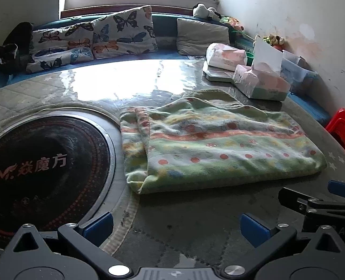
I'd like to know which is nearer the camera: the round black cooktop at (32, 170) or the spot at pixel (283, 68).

round black cooktop at (32, 170)

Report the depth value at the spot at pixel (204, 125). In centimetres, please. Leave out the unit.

26.8

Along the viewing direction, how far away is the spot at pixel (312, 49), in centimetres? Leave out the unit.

135.0

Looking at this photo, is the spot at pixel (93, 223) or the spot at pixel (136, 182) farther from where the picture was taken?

spot at pixel (136, 182)

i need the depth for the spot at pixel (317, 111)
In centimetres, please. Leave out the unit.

128.3

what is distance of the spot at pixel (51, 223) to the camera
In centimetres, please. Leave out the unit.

16.2

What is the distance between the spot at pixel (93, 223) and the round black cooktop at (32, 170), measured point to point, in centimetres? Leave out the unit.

17.3

